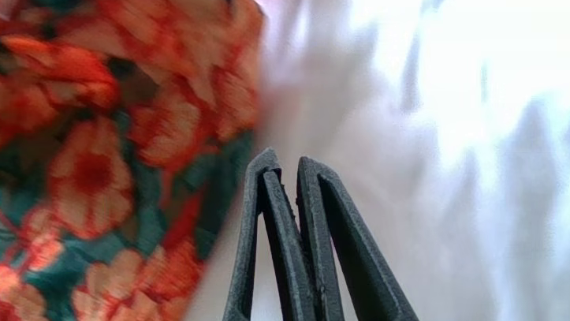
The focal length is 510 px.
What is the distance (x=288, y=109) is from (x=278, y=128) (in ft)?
0.047

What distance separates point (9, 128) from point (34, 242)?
0.317ft

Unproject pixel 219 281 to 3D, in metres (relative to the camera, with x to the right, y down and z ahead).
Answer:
(-0.043, 0.079, 0.325)

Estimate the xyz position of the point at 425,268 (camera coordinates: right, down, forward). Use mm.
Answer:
(77, 60, 281)

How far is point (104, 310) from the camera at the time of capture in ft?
1.146

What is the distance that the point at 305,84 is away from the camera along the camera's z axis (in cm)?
33.6

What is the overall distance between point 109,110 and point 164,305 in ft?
0.531

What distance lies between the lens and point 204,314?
0.325 m

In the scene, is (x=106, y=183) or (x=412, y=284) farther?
(x=106, y=183)

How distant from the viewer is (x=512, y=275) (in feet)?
0.870

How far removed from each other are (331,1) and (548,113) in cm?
14.8

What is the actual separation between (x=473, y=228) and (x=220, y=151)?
0.544 feet

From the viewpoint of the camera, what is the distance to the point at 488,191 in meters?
0.279

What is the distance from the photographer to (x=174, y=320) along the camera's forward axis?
1.069 feet

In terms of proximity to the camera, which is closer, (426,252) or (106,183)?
(426,252)

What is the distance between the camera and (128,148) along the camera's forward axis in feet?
1.236

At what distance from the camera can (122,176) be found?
0.374 meters

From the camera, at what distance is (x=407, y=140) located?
30.1 cm

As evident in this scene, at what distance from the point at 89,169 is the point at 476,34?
0.291 m

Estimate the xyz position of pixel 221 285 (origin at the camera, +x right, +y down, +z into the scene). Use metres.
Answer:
(-0.041, 0.081, 0.324)
